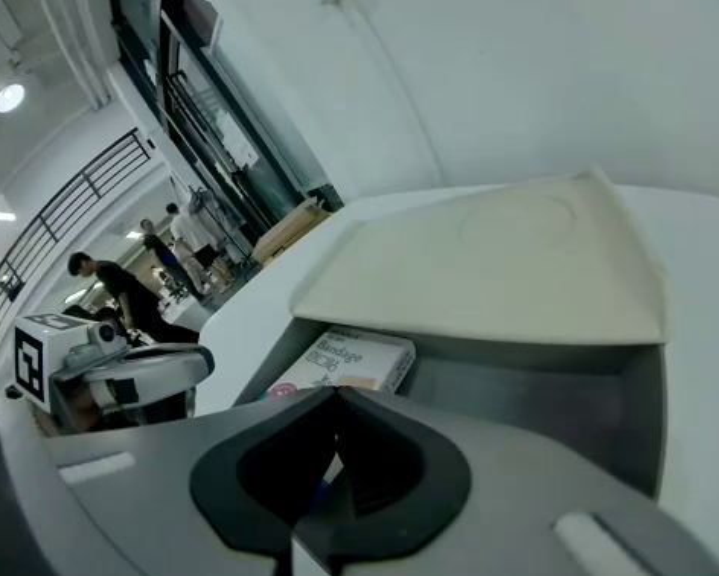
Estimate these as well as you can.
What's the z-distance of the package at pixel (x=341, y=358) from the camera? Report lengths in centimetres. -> 17.5
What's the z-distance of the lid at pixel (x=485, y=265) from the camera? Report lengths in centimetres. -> 12.9
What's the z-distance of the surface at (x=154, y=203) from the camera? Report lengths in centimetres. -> 351.2
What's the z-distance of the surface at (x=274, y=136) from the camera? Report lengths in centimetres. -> 129.2
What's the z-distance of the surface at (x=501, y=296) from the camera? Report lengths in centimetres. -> 10.9
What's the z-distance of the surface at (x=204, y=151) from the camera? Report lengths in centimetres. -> 216.4
